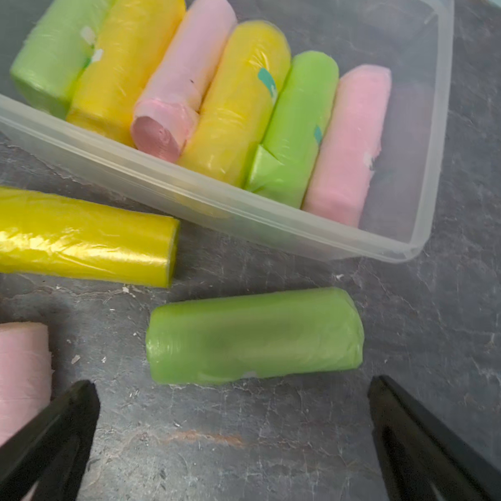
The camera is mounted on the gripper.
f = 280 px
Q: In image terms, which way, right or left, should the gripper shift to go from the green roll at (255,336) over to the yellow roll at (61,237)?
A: left
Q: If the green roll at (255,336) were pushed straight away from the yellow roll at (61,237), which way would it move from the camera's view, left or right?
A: right
